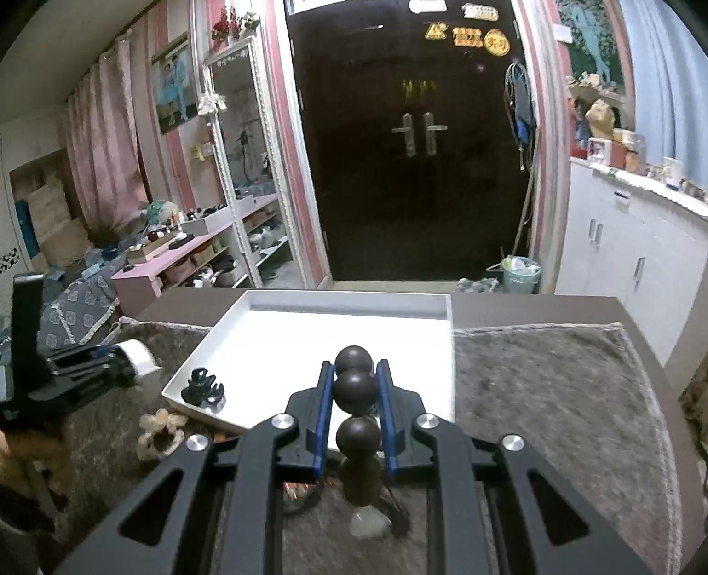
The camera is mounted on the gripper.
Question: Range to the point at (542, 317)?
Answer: Roughly 1.2 feet from the viewpoint.

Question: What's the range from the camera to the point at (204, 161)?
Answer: I'd estimate 4.9 feet.

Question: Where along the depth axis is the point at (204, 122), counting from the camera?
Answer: Its depth is about 4.4 feet.

